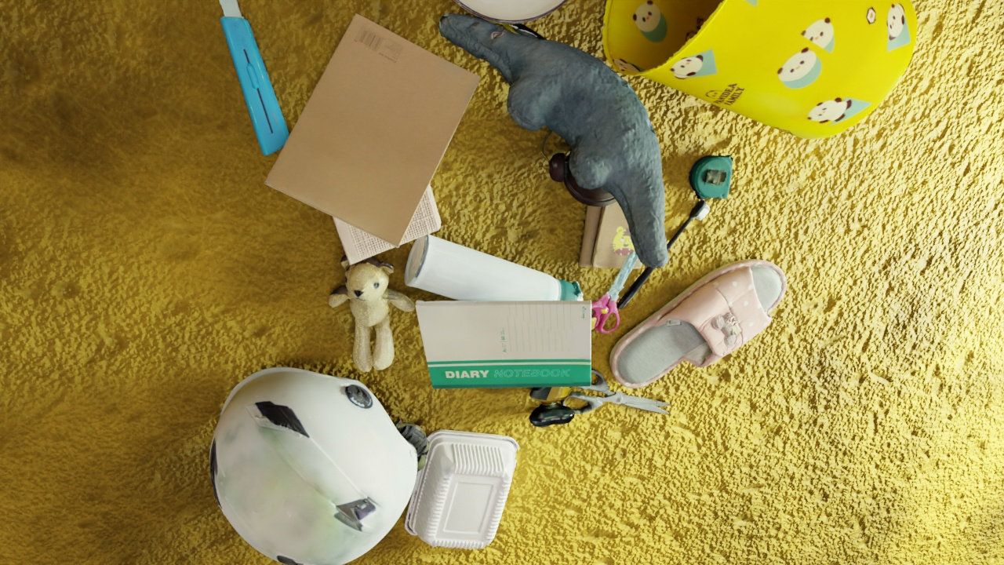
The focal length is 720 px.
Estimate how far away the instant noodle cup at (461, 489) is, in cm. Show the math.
Edges: (477, 432), (445, 547)
Physical span ≈ 16.5 cm
Apparent span = √((477 - 445)² + (547 - 432)²) = 119 px
Distance from the camera = focal length × physical span / apparent span = 720 × 16.5 / 119 = 99.8 cm
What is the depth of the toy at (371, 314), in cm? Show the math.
Edges: (343, 257), (390, 365)
Physical span ≈ 14.2 cm
Apparent span = √((390 - 343)² + (365 - 257)²) = 118 px
Distance from the camera = focal length × physical span / apparent span = 720 × 14.2 / 118 = 86.6 cm
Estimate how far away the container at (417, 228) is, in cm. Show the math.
Edges: (341, 242), (437, 208)
Physical span ≈ 11.5 cm
Apparent span = √((437 - 341)² + (242 - 208)²) = 102 px
Distance from the camera = focal length × physical span / apparent span = 720 × 11.5 / 102 = 81.2 cm
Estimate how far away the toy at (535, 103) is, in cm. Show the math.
Edges: (447, 14), (668, 260)
Physical span ≈ 35.6 cm
Apparent span = √((668 - 447)² + (260 - 14)²) = 331 px
Distance from the camera = focal length × physical span / apparent span = 720 × 35.6 / 331 = 77.4 cm
